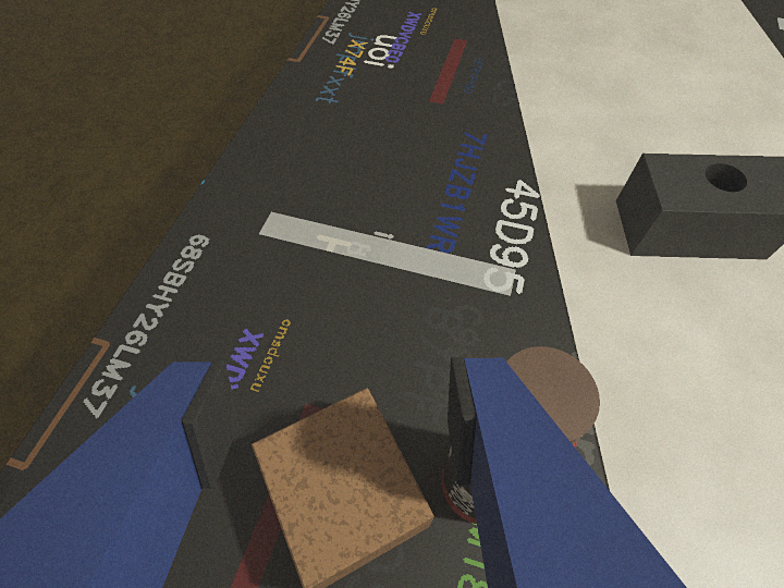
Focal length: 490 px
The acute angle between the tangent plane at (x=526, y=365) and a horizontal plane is 0°.
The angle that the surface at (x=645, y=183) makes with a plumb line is 0°.
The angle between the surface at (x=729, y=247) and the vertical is 0°.
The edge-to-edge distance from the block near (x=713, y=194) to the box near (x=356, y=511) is 20.9 centimetres.
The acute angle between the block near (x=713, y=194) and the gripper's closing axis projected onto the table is 3°.
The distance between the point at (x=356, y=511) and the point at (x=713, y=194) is 28.3 centimetres.
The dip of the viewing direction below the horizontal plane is 58°.
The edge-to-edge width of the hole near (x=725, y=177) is 2.6 centimetres.
